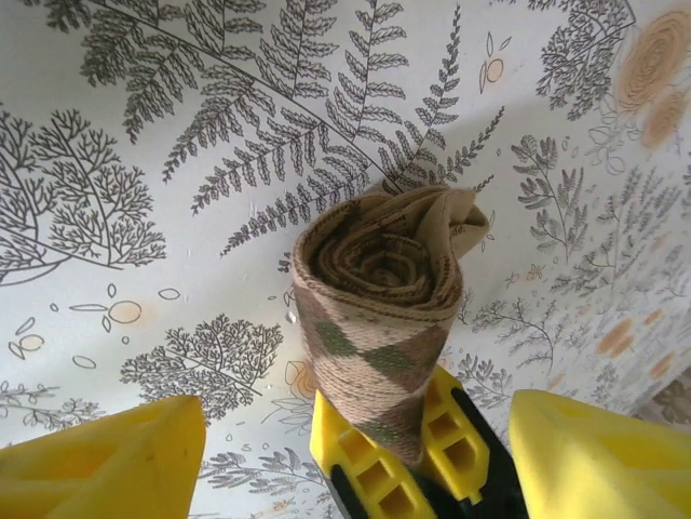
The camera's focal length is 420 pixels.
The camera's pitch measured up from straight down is 45 deg.
